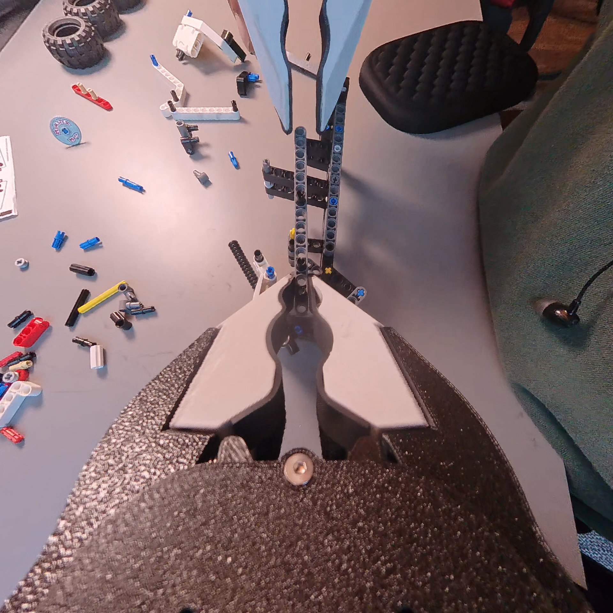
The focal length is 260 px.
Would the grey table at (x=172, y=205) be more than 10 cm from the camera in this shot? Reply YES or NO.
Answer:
YES.
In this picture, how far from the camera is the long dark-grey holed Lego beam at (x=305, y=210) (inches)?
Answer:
5.9 in from the camera.
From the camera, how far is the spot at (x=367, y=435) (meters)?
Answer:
Its depth is about 0.065 m.
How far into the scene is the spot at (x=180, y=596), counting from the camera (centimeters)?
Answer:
3.8 cm from the camera.
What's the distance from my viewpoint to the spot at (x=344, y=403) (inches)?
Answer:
Looks like 2.7 in.
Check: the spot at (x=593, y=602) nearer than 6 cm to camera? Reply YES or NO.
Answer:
NO.
